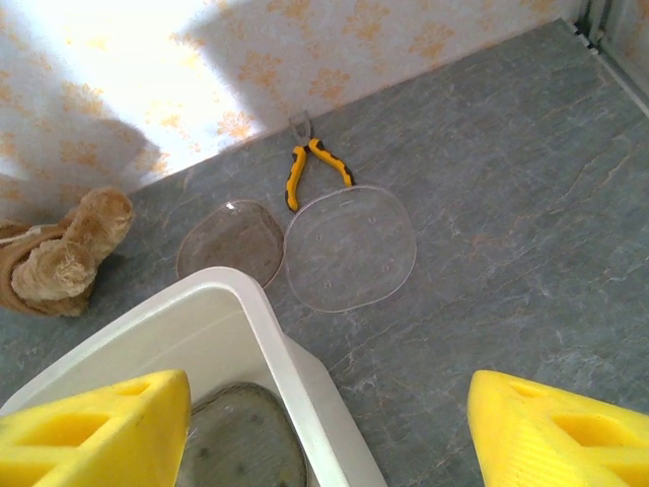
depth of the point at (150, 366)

roughly 32.3 cm

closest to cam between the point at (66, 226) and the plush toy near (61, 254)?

the plush toy near (61, 254)

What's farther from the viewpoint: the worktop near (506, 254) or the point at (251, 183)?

the point at (251, 183)

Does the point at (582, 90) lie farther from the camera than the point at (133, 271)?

no

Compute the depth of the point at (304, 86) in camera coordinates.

roughly 53.1 cm

